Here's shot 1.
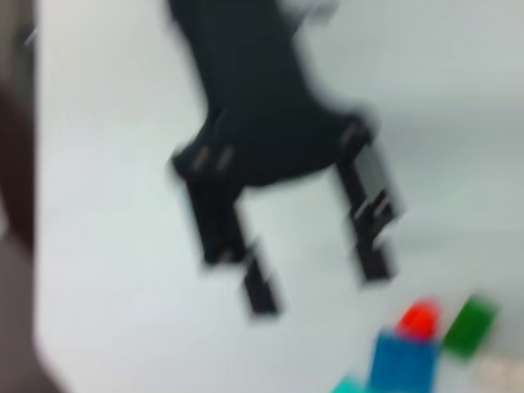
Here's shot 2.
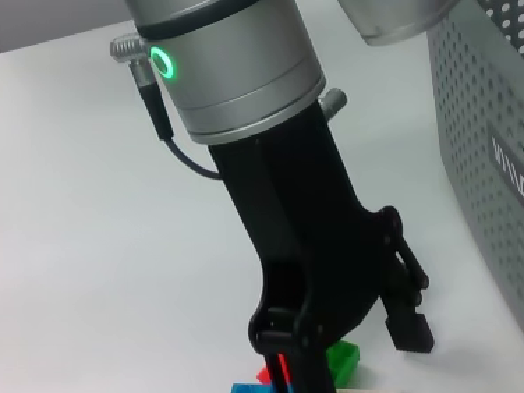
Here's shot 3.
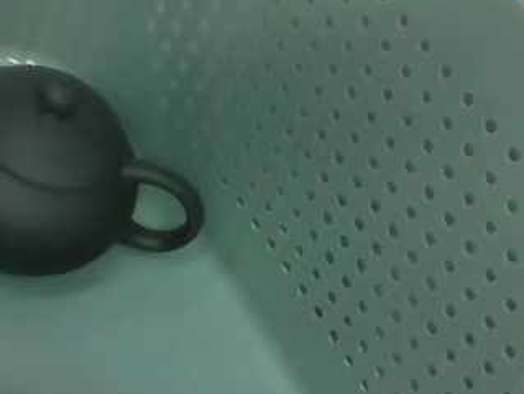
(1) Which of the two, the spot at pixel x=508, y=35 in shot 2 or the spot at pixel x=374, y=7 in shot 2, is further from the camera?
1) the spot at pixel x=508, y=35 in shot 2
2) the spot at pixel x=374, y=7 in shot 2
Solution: 1)
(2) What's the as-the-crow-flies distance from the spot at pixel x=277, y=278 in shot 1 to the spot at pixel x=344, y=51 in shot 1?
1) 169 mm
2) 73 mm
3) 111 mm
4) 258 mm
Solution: 1)
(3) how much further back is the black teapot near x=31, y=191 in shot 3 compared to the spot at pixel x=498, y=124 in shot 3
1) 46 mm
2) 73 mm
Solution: 1)
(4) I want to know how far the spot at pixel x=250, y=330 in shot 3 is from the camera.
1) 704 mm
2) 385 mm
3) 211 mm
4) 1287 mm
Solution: 2)
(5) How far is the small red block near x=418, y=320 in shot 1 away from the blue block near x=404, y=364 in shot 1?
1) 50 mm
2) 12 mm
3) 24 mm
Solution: 3)
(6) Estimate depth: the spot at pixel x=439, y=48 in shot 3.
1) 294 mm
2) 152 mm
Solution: 1)
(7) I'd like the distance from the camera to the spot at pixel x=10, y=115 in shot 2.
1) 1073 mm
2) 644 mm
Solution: 2)
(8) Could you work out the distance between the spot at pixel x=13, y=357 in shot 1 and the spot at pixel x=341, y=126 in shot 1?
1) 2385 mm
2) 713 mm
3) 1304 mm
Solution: 2)
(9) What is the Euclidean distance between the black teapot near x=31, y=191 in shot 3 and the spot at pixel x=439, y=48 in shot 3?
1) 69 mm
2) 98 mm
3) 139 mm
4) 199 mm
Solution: 3)
